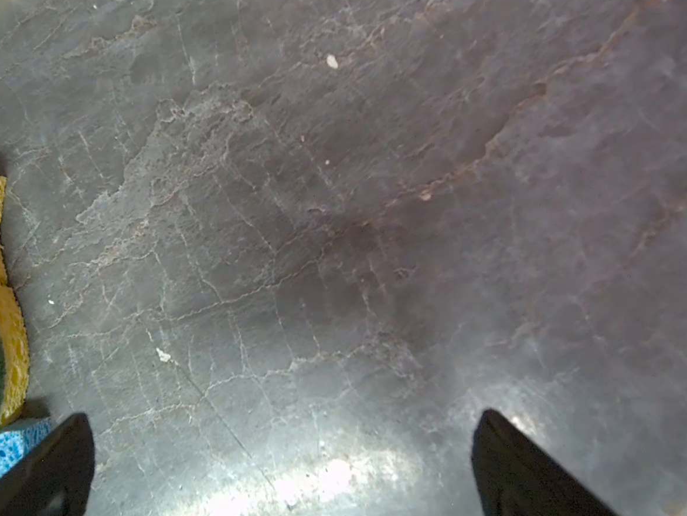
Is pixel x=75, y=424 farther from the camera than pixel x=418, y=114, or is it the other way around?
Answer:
Pixel x=418, y=114
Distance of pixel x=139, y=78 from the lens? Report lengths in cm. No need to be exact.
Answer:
17 cm
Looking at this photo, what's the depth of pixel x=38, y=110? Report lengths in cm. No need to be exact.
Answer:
17 cm
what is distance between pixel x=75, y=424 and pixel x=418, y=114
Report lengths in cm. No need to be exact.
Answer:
15 cm
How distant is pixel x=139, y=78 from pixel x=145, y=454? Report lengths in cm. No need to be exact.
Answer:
16 cm
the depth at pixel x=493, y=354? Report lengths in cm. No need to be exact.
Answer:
16 cm
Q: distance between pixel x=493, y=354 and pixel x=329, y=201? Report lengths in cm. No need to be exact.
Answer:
8 cm
